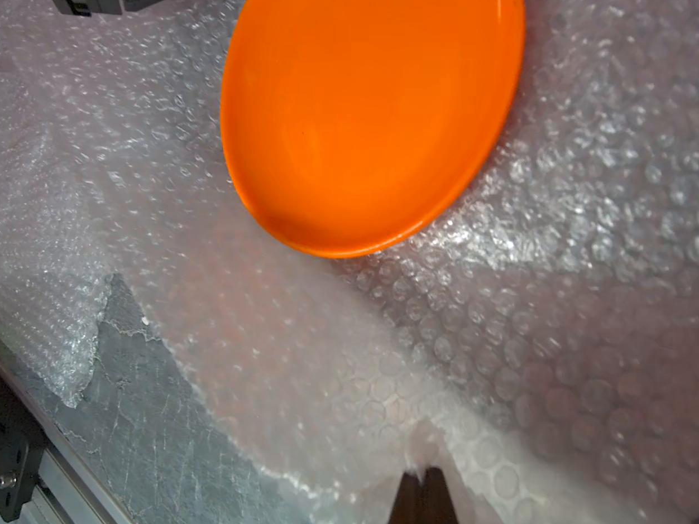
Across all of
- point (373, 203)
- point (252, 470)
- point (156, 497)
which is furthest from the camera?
point (156, 497)

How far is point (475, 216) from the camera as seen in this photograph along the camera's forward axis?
145mm

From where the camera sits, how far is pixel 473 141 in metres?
0.137

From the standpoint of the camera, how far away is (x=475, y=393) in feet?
0.460

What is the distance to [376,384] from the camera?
0.543 ft

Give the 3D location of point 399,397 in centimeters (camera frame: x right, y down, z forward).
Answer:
(2.2, 5.5, 15.9)

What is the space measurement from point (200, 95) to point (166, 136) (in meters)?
0.035

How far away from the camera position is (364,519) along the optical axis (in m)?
0.165

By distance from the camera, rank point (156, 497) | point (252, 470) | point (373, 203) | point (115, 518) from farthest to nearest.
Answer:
point (115, 518) > point (156, 497) > point (252, 470) > point (373, 203)

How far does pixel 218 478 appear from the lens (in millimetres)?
218

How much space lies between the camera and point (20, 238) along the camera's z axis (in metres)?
0.357

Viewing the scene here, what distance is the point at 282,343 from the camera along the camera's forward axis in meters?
0.198

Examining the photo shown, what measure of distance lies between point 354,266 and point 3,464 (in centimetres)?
33.9

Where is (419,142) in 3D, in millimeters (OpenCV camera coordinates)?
(30, -47, 157)

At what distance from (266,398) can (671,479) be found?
17.6 centimetres

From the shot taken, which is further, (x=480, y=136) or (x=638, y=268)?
(x=480, y=136)

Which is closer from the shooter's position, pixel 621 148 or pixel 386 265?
pixel 621 148

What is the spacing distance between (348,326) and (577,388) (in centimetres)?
9.9

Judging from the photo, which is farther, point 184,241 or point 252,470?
point 184,241

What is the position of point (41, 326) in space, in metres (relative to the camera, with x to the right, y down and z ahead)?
(-0.234, 0.048, 0.337)

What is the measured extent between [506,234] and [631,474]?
3.48 inches

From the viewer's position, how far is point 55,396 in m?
0.320
